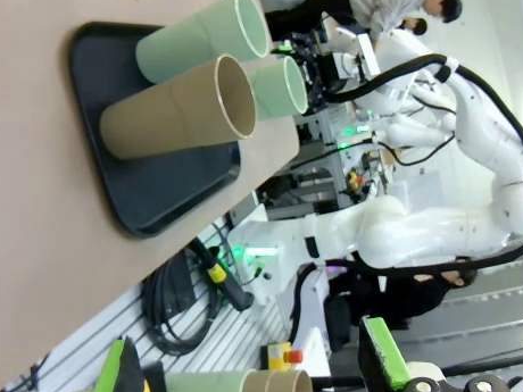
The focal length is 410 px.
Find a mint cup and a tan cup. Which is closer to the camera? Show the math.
Mint cup: at (230, 27), depth: about 44.8 cm
Tan cup: at (204, 107), depth: about 37.4 cm
Depths: 37.4 < 44.8
Closer: tan cup
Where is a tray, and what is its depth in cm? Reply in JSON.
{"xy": [151, 192], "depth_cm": 50.7}
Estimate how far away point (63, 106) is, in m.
0.401
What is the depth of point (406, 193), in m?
2.463
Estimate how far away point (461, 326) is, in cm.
358.0
